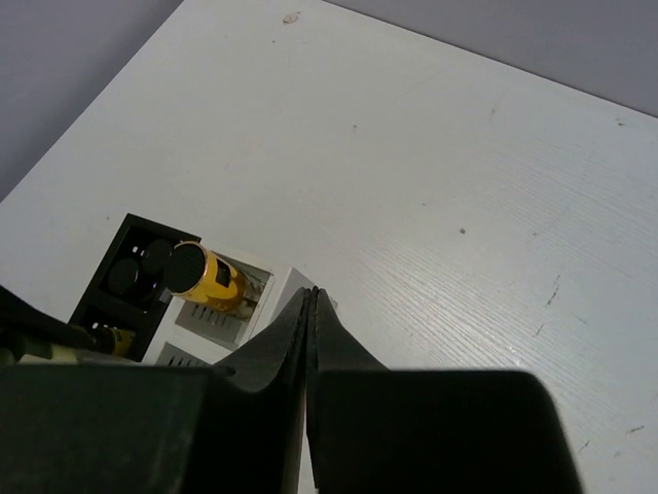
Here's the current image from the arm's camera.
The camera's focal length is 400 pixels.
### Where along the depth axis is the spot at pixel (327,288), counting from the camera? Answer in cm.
It's 47.4cm away.

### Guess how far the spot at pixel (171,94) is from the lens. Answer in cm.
It's 69.0cm away.

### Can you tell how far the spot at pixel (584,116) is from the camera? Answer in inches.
Looks like 17.7in.

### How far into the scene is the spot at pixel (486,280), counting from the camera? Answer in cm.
It's roughly 42.2cm from the lens.

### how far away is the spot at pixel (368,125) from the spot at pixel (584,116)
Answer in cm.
I get 25.2cm.

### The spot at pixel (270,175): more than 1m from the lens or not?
No.

